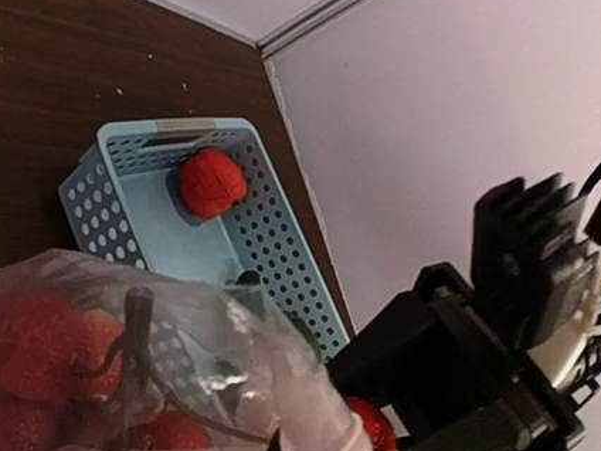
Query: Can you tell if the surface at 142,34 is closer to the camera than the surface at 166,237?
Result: Nope
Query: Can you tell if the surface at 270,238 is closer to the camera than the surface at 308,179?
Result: Yep
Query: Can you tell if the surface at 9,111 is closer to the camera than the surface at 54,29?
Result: Yep
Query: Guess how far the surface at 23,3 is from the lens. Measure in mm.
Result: Looks like 373 mm.
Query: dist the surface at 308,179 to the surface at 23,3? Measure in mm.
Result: About 508 mm apart.
